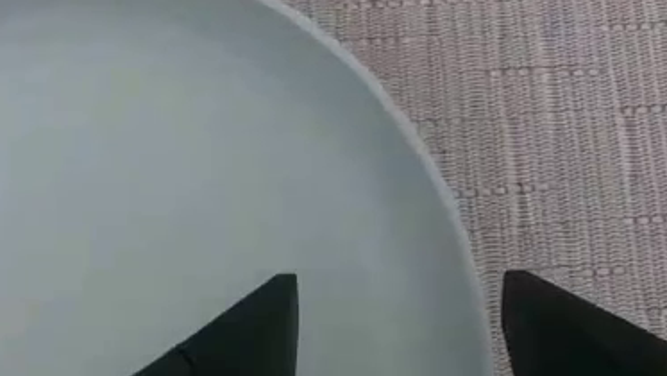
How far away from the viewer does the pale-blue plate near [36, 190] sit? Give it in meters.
0.148 meters
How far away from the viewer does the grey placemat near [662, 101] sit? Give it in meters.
0.160 meters
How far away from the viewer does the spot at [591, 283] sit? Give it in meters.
0.151 meters
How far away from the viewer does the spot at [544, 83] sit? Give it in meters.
0.160 meters
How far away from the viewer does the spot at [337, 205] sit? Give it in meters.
0.146 meters
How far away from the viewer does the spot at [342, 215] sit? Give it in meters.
0.146 meters
